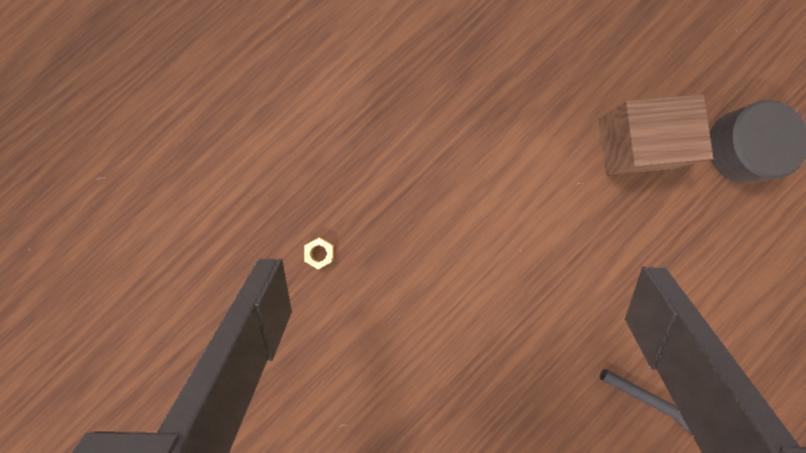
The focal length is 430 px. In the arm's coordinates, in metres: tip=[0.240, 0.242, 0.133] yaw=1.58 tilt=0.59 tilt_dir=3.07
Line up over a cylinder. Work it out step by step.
Cylinder: at (759, 142)
Where the gripper would land: (437, 268)
Offset right in the picture ≈ 0.154 m
Offset up in the picture ≈ 0.065 m
Picture right, in the arm's axes = (cos(yaw), sin(yaw)) = (cos(1.58), sin(1.58)) = (-0.009, 1.000)
Picture up, in the arm's axes = (-sin(yaw), cos(yaw)) = (-1.000, -0.009)
Move = offset right × picture right + offset up × picture up = 0.154 × (-0.009, 1.000) + 0.065 × (-1.000, -0.009) = (-0.066, 0.153) m
New position = tip + move = (0.240, 0.242) + (-0.066, 0.153) = (0.174, 0.395) m
Length of the move = √((-0.066)² + 0.153²) = 0.167 m
Lined up already (within 0.02 m)? 0.167 ≥ 0.02, so no
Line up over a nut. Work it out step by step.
Nut: at (313, 260)
Where the gripper would land: (437, 268)
Offset right in the picture ≈ -0.061 m
Offset up in the picture ≈ 0.004 m
Picture right, in the arm's axes = (cos(yaw), sin(yaw)) = (cos(1.58), sin(1.58)) = (-0.009, 1.000)
Picture up, in the arm's axes = (-sin(yaw), cos(yaw)) = (-1.000, -0.009)
Move = offset right × picture right + offset up × picture up = -0.061 × (-0.009, 1.000) + 0.004 × (-1.000, -0.009) = (-0.003, -0.061) m
New position = tip + move = (0.240, 0.242) + (-0.003, -0.061) = (0.237, 0.181) m
Length of the move = √((-0.003)² + (-0.061)²) = 0.061 m
Lined up already (within 0.02 m)? 0.061 ≥ 0.02, so no
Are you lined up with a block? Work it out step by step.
Block: at (655, 134)
Where the gripper would land: (437, 268)
Offset right in the picture ≈ 0.097 m
Offset up in the picture ≈ 0.064 m
Picture right, in the arm's axes = (cos(yaw), sin(yaw)) = (cos(1.58), sin(1.58)) = (-0.009, 1.000)
Picture up, in the arm's axes = (-sin(yaw), cos(yaw)) = (-1.000, -0.009)
Move = offset right × picture right + offset up × picture up = 0.097 × (-0.009, 1.000) + 0.064 × (-1.000, -0.009) = (-0.065, 0.096) m
New position = tip + move = (0.240, 0.242) + (-0.065, 0.096) = (0.175, 0.338) m
Length of the move = √((-0.065)² + 0.096²) = 0.116 m
Lined up (within 0.02 m)? 0.116 ≥ 0.02, so no
